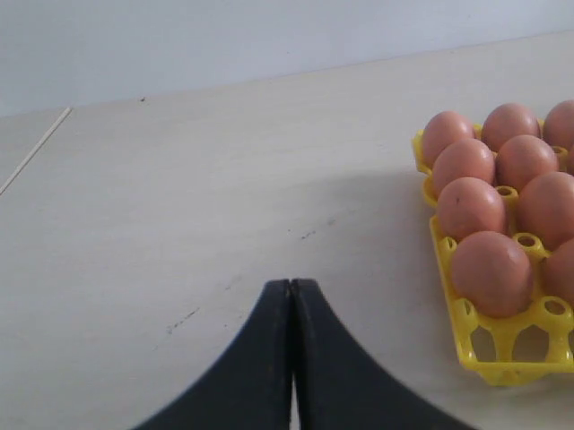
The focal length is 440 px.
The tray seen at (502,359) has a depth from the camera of 23.9 cm.
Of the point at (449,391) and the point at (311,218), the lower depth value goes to the point at (449,391).
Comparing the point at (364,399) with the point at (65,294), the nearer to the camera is the point at (364,399).
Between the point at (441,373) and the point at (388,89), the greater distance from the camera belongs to the point at (388,89).
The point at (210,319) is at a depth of 31.8 cm.
